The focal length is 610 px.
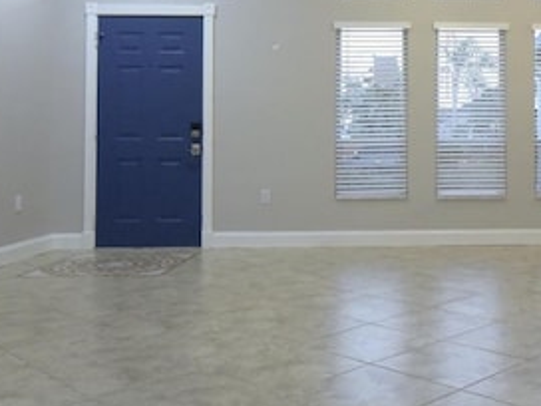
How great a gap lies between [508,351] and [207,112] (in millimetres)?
4160

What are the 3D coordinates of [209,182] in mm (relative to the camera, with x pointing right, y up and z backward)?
(-548, 227, -6340)

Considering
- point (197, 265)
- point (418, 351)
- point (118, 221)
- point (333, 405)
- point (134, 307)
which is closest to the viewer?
point (333, 405)

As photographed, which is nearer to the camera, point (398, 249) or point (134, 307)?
point (134, 307)

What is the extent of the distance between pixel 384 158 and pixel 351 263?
4.31 ft

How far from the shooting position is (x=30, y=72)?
6166 millimetres

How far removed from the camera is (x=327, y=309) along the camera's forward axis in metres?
3.84

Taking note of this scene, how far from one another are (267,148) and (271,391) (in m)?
3.83

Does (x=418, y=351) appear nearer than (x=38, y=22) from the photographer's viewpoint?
Yes

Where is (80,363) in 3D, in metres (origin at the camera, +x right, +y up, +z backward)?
(-0.82, -0.71, -3.18)

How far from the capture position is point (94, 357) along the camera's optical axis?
3259 millimetres

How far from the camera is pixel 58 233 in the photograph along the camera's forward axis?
261 inches

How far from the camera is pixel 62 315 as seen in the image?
4.11 metres

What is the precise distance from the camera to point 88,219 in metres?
6.58

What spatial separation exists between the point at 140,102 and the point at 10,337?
3194 mm

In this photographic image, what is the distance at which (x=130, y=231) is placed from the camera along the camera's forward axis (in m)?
6.54

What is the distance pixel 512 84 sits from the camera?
5.73 metres

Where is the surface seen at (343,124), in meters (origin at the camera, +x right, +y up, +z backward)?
(0.73, 0.79, -6.09)

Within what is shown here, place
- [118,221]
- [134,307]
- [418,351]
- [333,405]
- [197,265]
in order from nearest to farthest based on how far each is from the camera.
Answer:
[333,405] → [418,351] → [134,307] → [197,265] → [118,221]

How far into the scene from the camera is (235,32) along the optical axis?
6.18 meters

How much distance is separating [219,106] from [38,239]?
6.67 ft

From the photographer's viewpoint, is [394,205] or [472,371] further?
[394,205]

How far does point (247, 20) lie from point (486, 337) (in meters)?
4.18
